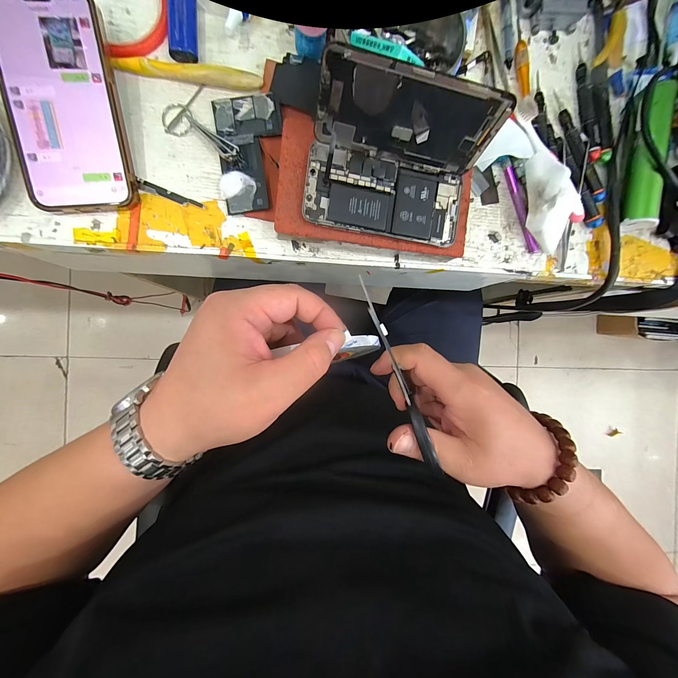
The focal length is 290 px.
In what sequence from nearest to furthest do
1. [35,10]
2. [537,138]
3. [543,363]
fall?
[35,10] → [537,138] → [543,363]

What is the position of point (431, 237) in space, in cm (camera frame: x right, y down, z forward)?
(8.6, -9.3, 26.4)

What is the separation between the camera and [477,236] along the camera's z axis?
30.8cm

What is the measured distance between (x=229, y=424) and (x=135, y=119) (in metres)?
0.292

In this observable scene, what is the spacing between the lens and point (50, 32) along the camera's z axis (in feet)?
0.736

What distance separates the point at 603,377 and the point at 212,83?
67.34 inches

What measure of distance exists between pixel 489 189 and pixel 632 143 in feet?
0.575

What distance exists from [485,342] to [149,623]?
129.2 cm

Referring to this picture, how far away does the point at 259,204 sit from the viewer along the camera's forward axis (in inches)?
10.39

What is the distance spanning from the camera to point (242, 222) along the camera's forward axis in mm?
271

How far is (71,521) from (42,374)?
1.127m

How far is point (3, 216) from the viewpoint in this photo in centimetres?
24.5

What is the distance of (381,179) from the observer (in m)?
0.253

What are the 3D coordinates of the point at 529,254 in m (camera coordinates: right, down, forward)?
(0.212, -0.094, 0.317)

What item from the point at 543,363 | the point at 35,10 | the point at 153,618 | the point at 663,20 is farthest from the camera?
the point at 543,363

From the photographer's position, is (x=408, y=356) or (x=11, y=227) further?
(x=11, y=227)

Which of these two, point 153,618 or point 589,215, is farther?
point 589,215

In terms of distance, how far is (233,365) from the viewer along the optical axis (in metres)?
0.153

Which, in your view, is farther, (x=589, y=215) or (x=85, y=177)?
(x=589, y=215)

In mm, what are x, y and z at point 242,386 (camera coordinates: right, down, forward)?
(-52, 26, 154)

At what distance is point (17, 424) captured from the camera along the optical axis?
1.006 metres

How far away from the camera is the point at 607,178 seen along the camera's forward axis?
32.3 cm

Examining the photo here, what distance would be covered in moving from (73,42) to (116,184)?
0.349 feet
